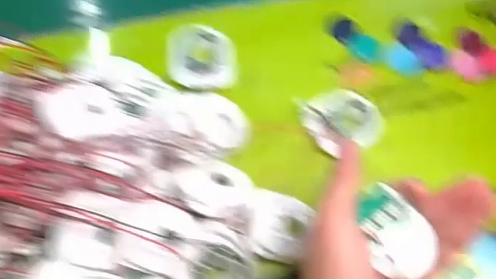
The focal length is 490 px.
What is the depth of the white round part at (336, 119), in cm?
39.0
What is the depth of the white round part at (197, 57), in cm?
40.1
